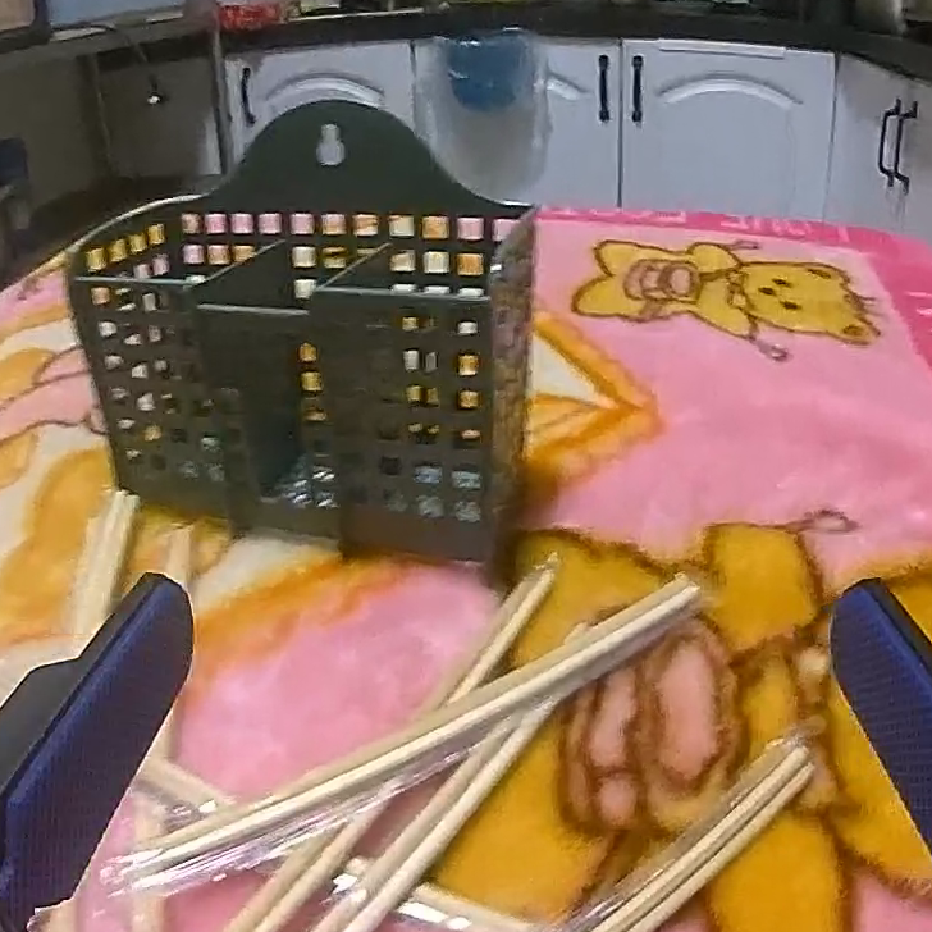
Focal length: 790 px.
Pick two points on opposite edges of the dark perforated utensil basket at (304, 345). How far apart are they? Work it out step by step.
Physical size ~ 17.3 cm
Edge pixels: (280, 530), (317, 102)
Size in pixels = sqrt((317 - 280)**2 + (530 - 102)**2) = 430 px
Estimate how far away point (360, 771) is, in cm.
18.7
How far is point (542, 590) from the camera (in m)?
0.269
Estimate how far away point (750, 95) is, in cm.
135.9
